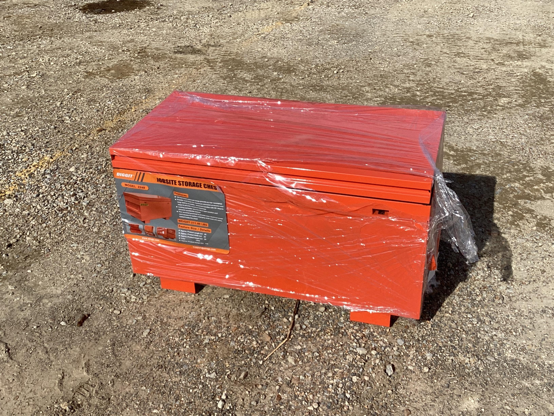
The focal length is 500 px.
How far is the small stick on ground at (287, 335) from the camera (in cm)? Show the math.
Opposite edges: (299, 299), (264, 361)
Actual size ≈ 36.0 cm
Apparent size = sqrt((299 - 264)^2 + (361 - 299)^2) = 71 px
Distance from the camera = focal length * actual size / apparent size = 500 * 36.0 / 71 = 253.5 cm
